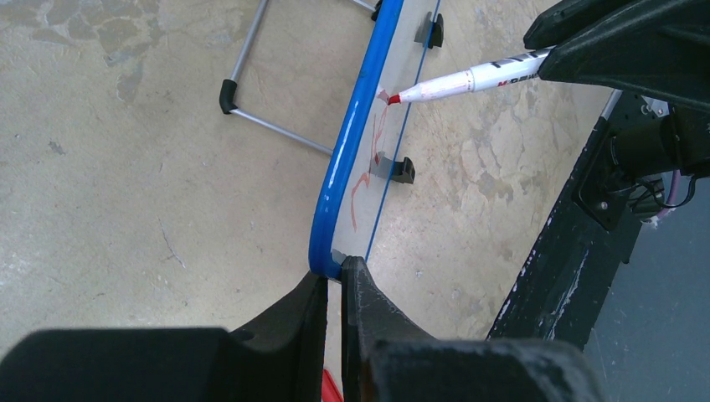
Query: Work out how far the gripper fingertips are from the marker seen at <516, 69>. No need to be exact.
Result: 4 in.
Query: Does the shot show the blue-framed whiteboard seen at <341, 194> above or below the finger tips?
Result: Above.
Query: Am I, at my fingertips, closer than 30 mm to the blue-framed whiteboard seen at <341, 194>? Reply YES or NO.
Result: NO.
